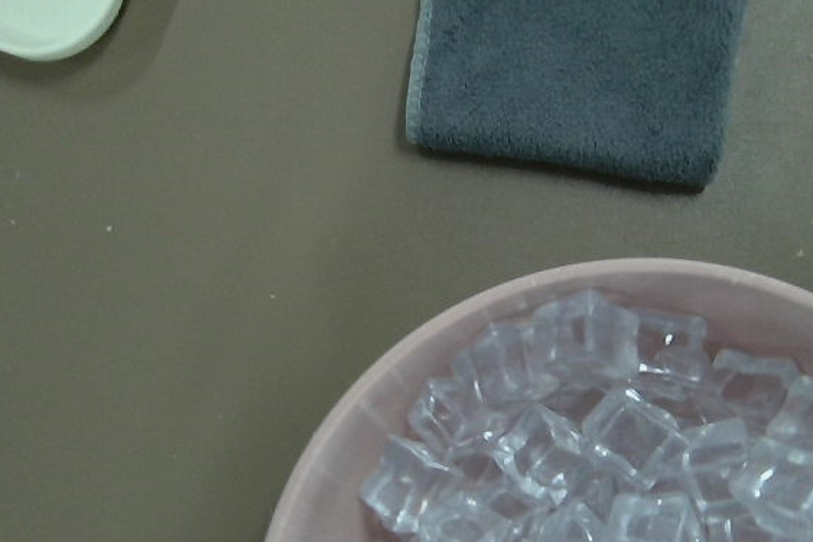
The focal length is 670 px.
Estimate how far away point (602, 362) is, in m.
0.20
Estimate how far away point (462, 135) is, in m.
0.26
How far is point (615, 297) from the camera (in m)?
0.18
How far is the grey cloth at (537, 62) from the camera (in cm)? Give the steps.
Physical size ≈ 12.1 cm
Endpoints: (415, 47), (729, 87)
Size in the image = √((729 - 415)² + (87 - 47)²) = 317 px
Depth = focal length × physical size / size in the image = 670 × 12.1 / 317 = 25.6 cm
